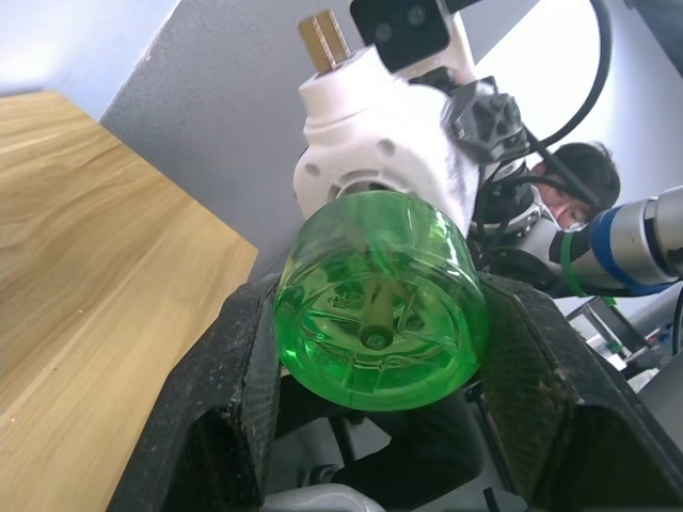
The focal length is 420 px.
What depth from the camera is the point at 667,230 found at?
25.6 cm

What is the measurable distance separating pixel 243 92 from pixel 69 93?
22.2 centimetres

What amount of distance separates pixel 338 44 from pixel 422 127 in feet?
0.115

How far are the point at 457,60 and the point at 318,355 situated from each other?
16.1 cm

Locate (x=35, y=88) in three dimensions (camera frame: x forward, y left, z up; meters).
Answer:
(0.464, 0.331, 0.177)

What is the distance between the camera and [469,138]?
0.127 m

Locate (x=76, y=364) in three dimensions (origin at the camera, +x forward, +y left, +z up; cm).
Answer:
(26.2, 16.3, -7.2)

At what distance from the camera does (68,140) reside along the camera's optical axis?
1.397 ft

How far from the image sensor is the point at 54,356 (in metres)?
0.255

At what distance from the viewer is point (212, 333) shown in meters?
0.072

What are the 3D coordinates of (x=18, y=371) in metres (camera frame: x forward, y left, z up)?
(0.234, 0.178, -0.068)

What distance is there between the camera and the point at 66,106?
0.473 meters

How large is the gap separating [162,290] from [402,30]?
0.286 meters

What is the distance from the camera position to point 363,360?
0.091m

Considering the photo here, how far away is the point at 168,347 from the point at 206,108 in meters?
0.424

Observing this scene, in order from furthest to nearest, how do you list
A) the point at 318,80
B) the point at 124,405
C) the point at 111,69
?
the point at 111,69, the point at 124,405, the point at 318,80

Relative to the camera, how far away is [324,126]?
12.4 cm

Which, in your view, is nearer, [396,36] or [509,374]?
[509,374]

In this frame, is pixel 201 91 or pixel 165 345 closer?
pixel 165 345

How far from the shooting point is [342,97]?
119 millimetres

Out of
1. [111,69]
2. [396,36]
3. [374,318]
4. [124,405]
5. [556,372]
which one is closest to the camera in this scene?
[556,372]

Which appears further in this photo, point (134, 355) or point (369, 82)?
point (134, 355)

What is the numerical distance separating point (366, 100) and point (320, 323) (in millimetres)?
67
